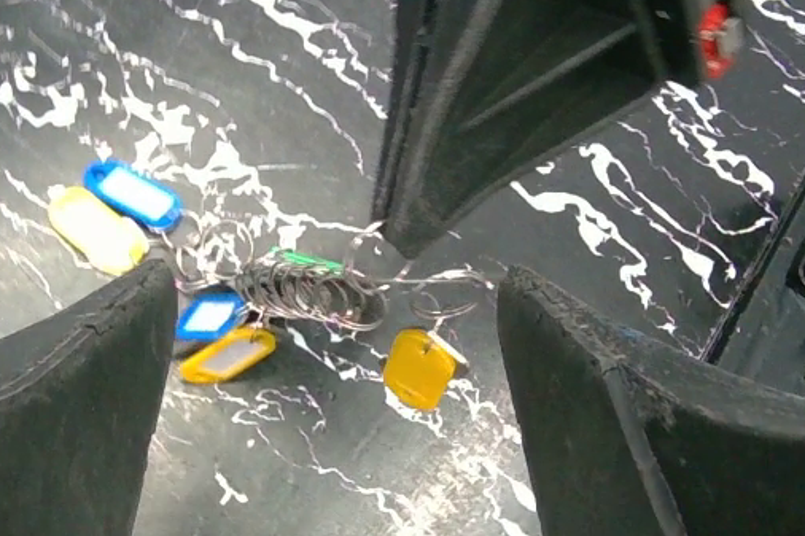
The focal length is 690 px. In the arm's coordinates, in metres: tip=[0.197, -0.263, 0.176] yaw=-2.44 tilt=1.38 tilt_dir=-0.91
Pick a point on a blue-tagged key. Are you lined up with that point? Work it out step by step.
Blue-tagged key: at (131, 193)
Going straight down, the gripper lands at: (256, 416)
Error right in the picture ≈ -0.065 m
Error up in the picture ≈ 0.097 m
Picture right, in the arm's axes = (cos(yaw), sin(yaw)) = (cos(-2.44), sin(-2.44)) = (-0.764, -0.645)
Picture up, in the arm's axes = (-sin(yaw), cos(yaw)) = (0.645, -0.764)
Move = error right · picture right + error up · picture up = -0.065 · (-0.764, -0.645) + 0.097 · (0.645, -0.764) = (0.112, -0.032) m
New position = tip + move = (0.197, -0.263) + (0.112, -0.032) = (0.309, -0.295) m
Length of the move = √(0.112² + (-0.032)²) = 0.116 m
Lined up (within 0.02 m)? 0.116 ≥ 0.02, so no
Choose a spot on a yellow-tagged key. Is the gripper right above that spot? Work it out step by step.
Yellow-tagged key: at (107, 237)
Going straight down, the gripper lands at: (256, 416)
Error right in the picture ≈ -0.072 m
Error up in the picture ≈ 0.076 m
Picture right, in the arm's axes = (cos(yaw), sin(yaw)) = (cos(-2.44), sin(-2.44)) = (-0.764, -0.645)
Picture up, in the arm's axes = (-sin(yaw), cos(yaw)) = (0.645, -0.764)
Move = error right · picture right + error up · picture up = -0.072 · (-0.764, -0.645) + 0.076 · (0.645, -0.764) = (0.104, -0.012) m
New position = tip + move = (0.197, -0.263) + (0.104, -0.012) = (0.301, -0.275) m
Length of the move = √(0.104² + (-0.012)²) = 0.105 m
Lined up (within 0.02 m)? 0.105 ≥ 0.02, so no
